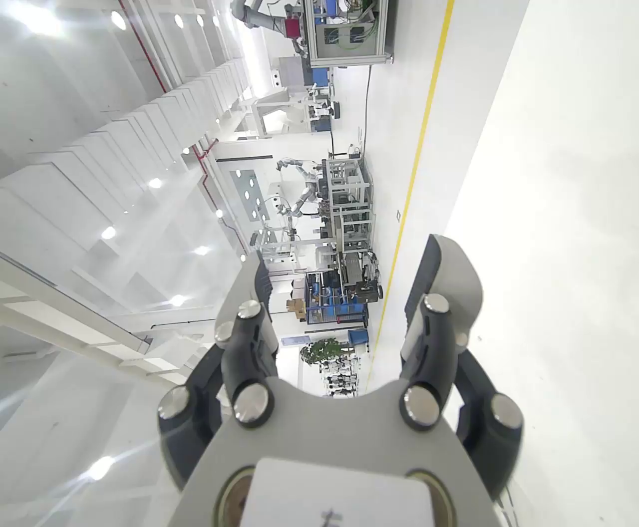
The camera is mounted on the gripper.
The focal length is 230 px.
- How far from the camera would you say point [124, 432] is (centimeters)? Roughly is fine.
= 415
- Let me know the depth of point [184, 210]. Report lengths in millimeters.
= 5591
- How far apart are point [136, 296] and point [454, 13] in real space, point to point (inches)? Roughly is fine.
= 252
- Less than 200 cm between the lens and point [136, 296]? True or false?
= false
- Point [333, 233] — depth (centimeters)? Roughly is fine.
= 474
